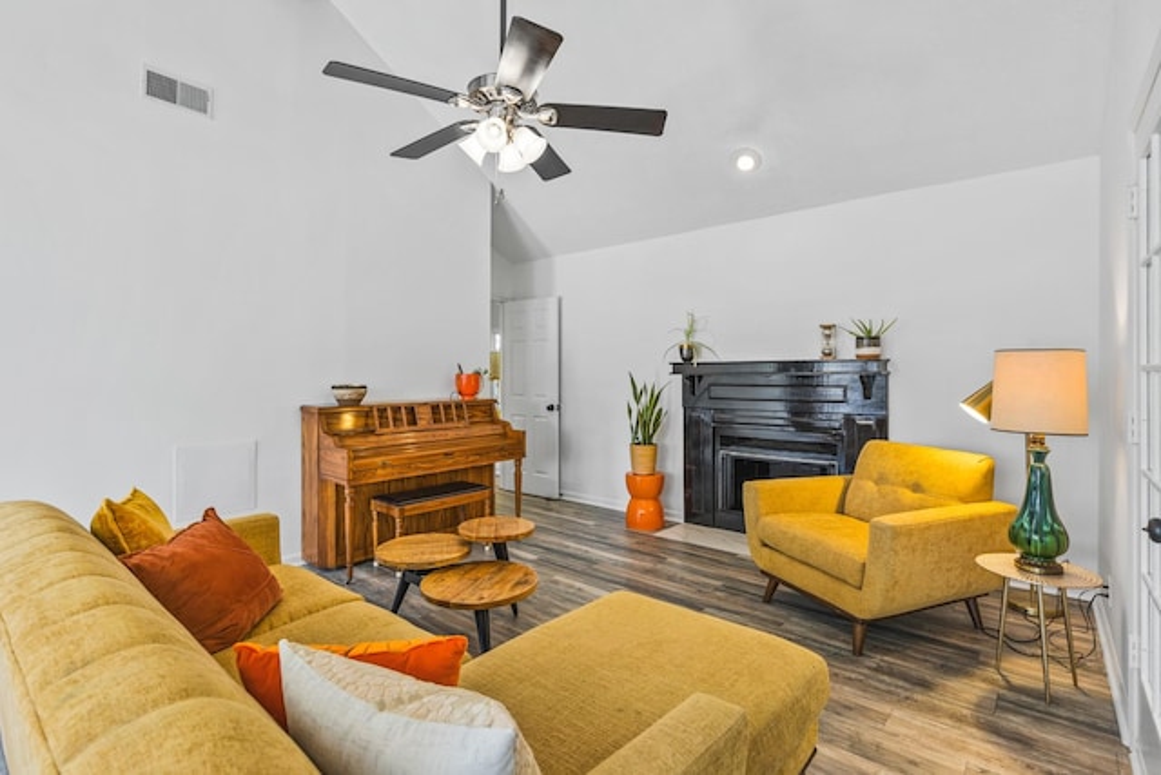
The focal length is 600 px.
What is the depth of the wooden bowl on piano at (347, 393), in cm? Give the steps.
Opposite edges: (331, 392), (367, 392)
Real size ≈ 23.6 cm
Apparent size = 367 - 331 = 36 px
Depth = focal length * real size / apparent size = 600 * 23.6 / 36 = 393.3 cm
